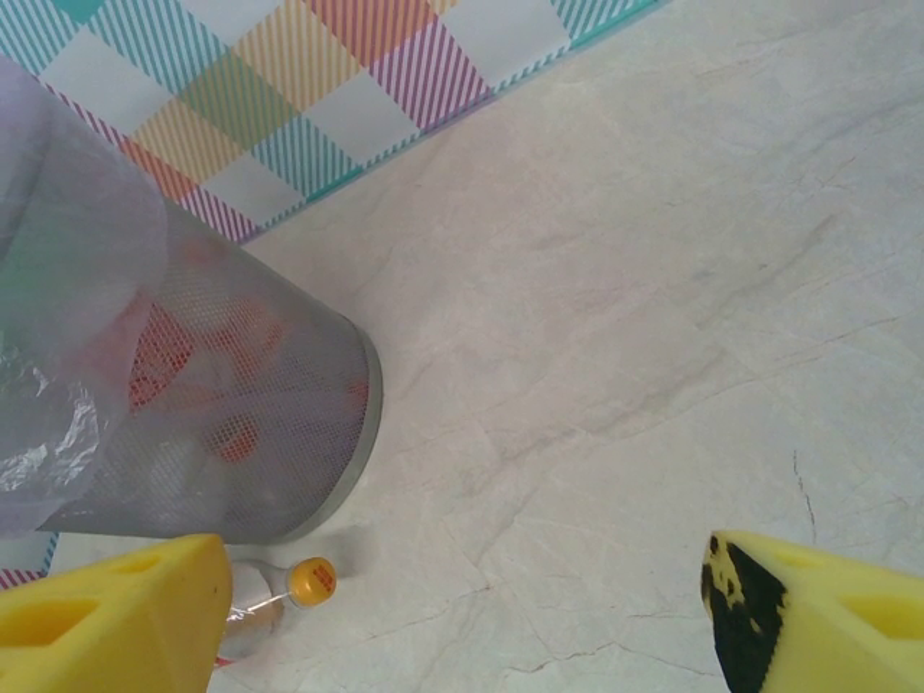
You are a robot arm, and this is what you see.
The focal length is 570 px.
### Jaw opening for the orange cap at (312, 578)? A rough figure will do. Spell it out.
Three centimetres.

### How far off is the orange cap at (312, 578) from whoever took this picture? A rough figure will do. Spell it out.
Thirty-eight centimetres.

